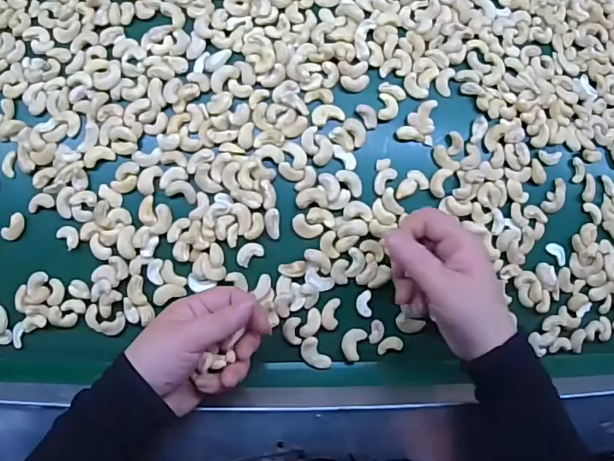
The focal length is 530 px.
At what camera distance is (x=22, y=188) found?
39.9 cm

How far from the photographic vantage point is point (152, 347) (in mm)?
329

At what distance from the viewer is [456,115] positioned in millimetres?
445

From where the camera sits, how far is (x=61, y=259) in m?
0.395

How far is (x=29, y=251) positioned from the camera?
39.4cm

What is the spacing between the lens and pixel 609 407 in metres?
0.417

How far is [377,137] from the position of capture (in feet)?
1.426

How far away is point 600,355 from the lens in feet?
1.466
